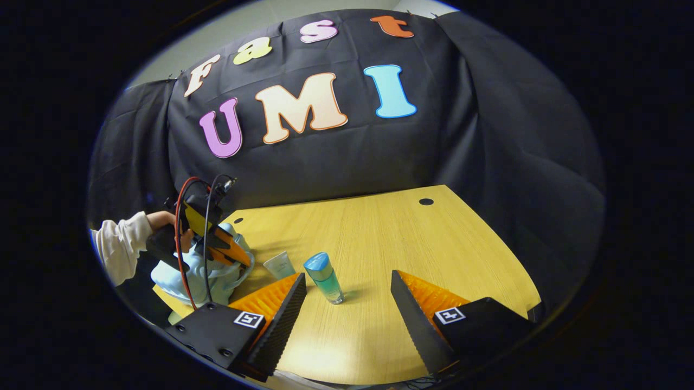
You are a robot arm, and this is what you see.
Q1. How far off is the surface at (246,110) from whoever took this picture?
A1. 58.9 centimeters

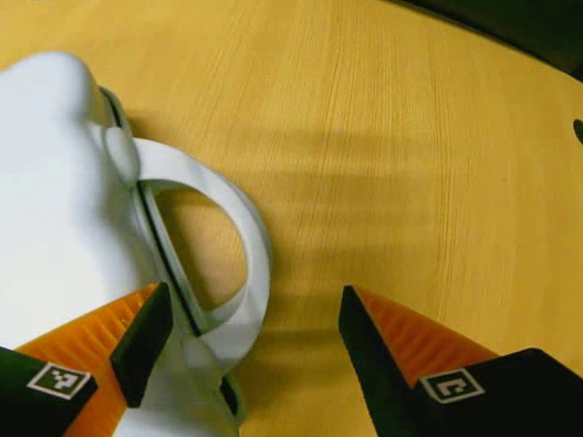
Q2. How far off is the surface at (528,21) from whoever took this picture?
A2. 33.2 centimeters

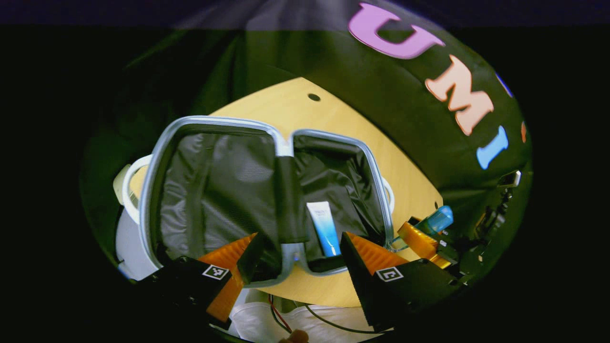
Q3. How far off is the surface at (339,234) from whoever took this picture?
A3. 28.7 centimeters

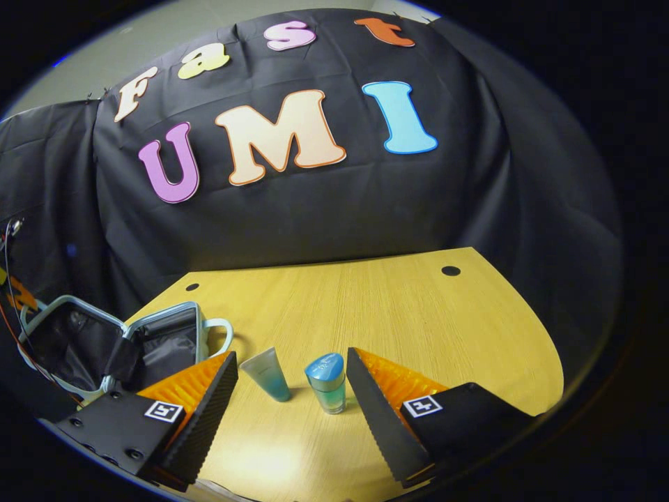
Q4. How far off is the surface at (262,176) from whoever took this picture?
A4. 62.1 centimeters

